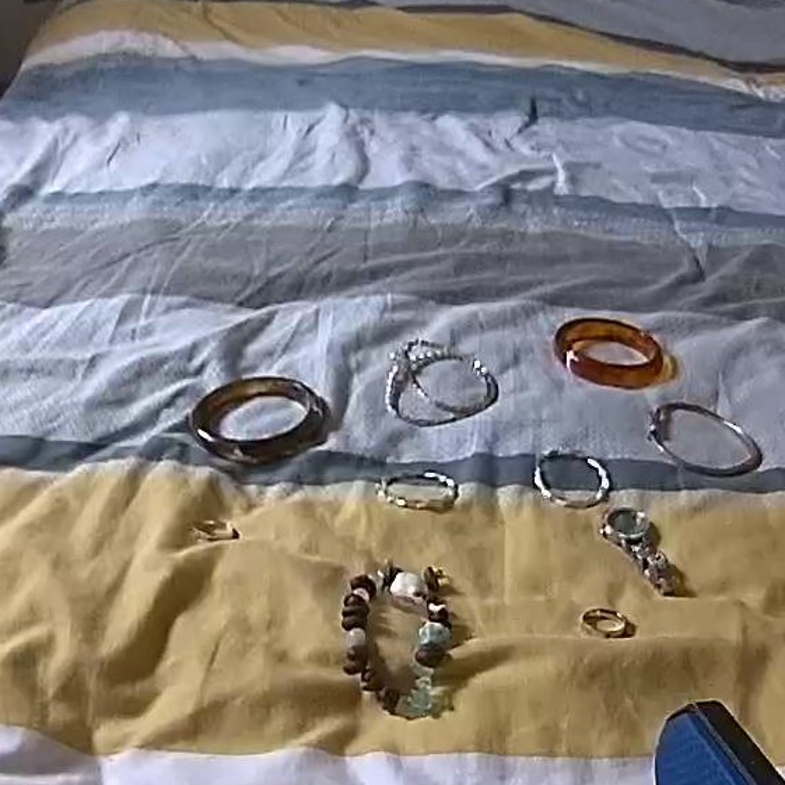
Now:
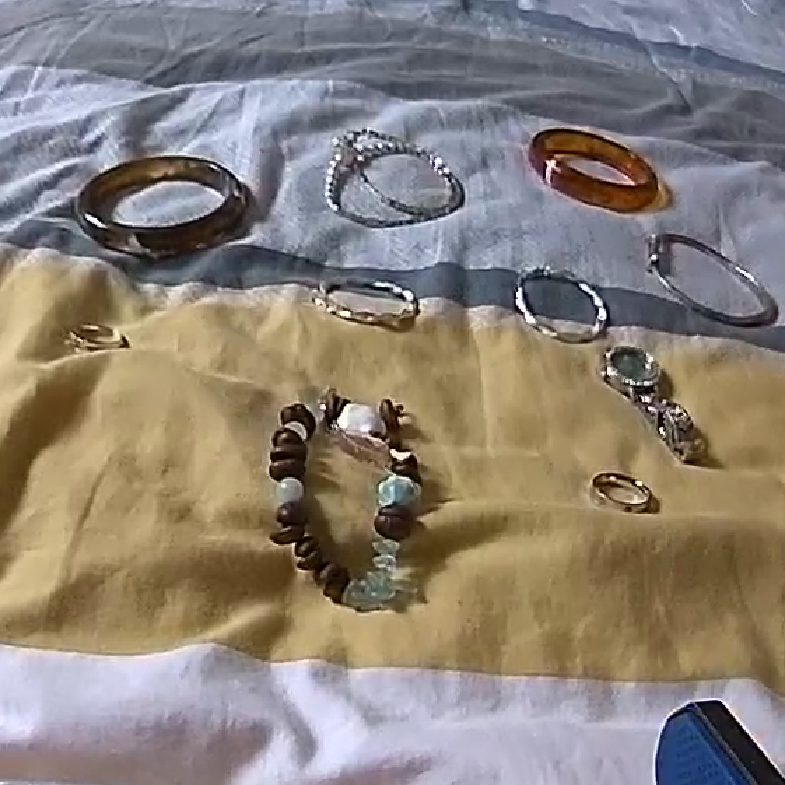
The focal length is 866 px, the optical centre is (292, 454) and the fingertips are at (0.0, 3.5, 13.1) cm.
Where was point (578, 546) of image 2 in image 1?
[563, 665]
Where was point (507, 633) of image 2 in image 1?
[511, 728]
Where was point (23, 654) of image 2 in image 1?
[170, 757]
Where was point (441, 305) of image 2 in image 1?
[475, 489]
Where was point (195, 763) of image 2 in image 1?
out of view
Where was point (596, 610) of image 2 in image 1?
[577, 709]
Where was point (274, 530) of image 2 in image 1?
[345, 666]
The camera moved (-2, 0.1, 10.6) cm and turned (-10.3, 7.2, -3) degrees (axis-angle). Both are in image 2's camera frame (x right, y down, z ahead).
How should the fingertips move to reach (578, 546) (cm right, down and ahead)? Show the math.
In image 1: (563, 665)
Lens distortion: large, but it has little effect on this depth
With the camera's turn undone = (563, 665) rotated by (10.3, -7.2, 3) degrees = (435, 512)
Disparity in x = 435 - 578 = -143 px
Pixels from centre = 435 - 292 = 143 px
Depth = (focal length * move right - pixels from centre * move ahead) / disparity = (866 * (-2) - 143 * 10.6) / (-143) = (-1732 - 1515.8) / (-143) = -3247.8 / (-143) = 22.7 cm
Right of the camera ~ 7.8 cm
Down from the camera ~ 2.5 cm
From the fingertips = (right, down, depth) - fingertips = (7.8, 2.5, 22.7) - (0.0, 3.5, 13.1) = (7.8, -1.0, 9.6) cm
Between the fingers? no
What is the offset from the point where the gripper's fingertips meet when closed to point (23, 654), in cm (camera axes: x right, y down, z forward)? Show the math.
In image 1: (170, 757)
Lens distortion: too large to triangulate
Depth by eye ~ 22.4 cm
Right of the camera ~ -7.3 cm
Down from the camera ~ 5.5 cm
From the fingertips = (right, down, depth) - fingertips = (-7.3, 5.5, 22.4) - (0.0, 3.5, 13.1) = (-7.3, 2.0, 9.3) cm
Between the fingers? no
